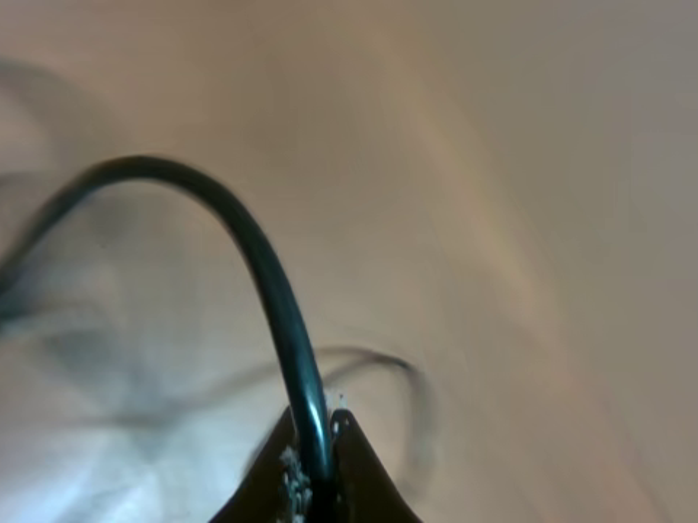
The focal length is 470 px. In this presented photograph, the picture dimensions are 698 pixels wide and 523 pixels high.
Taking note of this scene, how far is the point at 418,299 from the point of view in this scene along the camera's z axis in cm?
38.2

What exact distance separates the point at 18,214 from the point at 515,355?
1.328ft

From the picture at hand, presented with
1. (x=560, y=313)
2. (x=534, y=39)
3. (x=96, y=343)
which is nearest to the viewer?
(x=96, y=343)

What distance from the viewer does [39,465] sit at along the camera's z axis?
207 millimetres

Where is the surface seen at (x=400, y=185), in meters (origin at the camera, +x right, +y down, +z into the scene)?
(0.043, -0.064, 0.397)

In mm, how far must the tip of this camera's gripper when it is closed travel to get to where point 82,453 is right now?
183

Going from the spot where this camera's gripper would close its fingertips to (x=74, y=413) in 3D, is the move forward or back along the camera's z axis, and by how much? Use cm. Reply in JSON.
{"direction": "forward", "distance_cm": 12.5}

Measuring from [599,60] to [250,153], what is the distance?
273mm

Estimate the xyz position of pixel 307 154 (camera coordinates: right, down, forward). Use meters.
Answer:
(-0.030, -0.077, 0.341)

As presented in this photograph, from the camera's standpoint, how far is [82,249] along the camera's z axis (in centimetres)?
23.5

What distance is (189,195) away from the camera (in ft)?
0.886

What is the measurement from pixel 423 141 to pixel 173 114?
22.8 cm

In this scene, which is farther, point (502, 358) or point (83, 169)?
point (502, 358)

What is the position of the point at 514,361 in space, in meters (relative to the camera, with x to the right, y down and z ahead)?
(0.153, 0.092, 0.445)

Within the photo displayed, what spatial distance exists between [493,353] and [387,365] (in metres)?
0.129

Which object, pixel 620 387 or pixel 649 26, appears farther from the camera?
pixel 620 387

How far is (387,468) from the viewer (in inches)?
12.98

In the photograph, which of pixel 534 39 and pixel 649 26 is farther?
pixel 534 39

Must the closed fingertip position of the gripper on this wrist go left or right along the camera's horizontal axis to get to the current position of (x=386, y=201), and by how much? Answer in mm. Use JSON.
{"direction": "right", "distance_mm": 35}

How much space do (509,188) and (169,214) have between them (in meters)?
0.328

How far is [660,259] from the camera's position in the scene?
0.419m

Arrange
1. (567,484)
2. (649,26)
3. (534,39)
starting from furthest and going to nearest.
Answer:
(567,484)
(534,39)
(649,26)

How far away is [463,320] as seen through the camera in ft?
1.351

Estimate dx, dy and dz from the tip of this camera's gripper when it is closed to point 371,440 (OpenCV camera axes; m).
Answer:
(0.021, 0.090, 0.231)

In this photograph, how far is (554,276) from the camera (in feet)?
1.603

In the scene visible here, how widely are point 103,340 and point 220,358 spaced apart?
64 millimetres

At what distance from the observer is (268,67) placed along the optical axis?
335 mm
